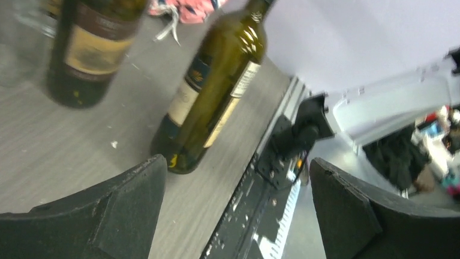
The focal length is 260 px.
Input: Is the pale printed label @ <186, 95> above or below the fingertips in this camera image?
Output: Above.
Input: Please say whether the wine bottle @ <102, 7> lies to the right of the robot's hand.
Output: Nope.
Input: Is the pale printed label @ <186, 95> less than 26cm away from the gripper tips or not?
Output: Yep.
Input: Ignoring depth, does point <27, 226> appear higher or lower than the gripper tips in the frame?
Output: Lower.
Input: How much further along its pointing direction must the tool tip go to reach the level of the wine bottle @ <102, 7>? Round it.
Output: 15cm.
